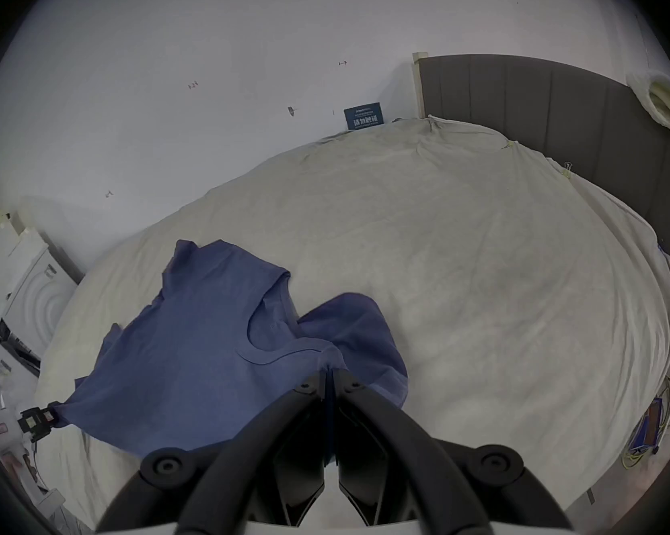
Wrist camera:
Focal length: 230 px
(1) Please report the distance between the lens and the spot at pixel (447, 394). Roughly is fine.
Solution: 19 cm.
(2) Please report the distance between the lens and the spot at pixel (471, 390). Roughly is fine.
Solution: 18 cm.
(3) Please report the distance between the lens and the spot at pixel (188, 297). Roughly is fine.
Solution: 36 cm.
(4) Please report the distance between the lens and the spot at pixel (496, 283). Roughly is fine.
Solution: 25 cm.
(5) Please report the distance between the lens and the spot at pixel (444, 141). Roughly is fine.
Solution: 56 cm.
